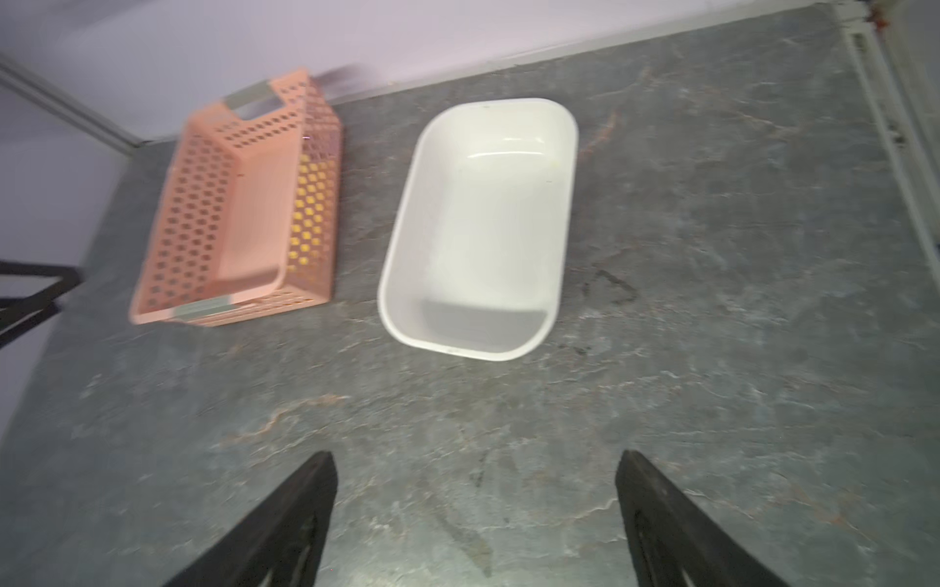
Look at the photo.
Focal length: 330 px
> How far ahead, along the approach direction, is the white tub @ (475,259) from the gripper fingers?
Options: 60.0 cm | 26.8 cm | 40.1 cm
26.8 cm
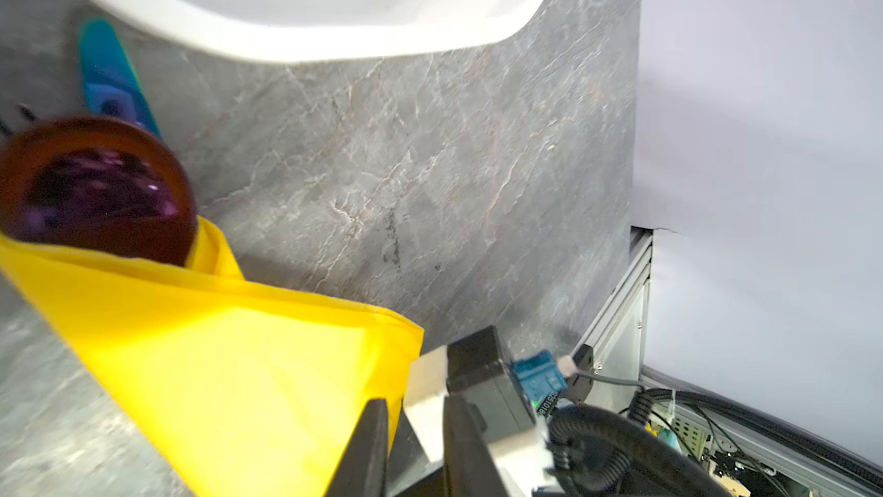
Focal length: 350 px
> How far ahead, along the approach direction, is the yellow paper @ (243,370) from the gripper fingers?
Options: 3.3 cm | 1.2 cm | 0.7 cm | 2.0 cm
3.3 cm
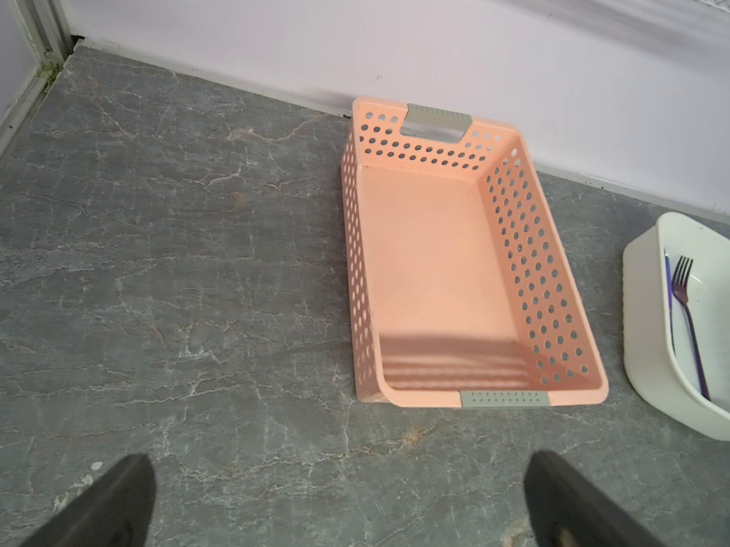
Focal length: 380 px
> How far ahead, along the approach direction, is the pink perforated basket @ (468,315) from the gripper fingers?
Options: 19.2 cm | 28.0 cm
28.0 cm
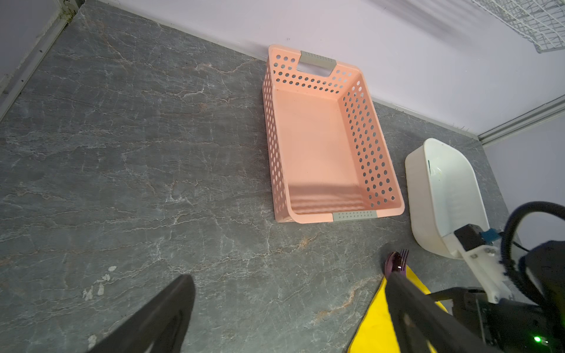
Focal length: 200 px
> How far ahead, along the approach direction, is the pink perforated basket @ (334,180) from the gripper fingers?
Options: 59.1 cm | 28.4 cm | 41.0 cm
28.4 cm
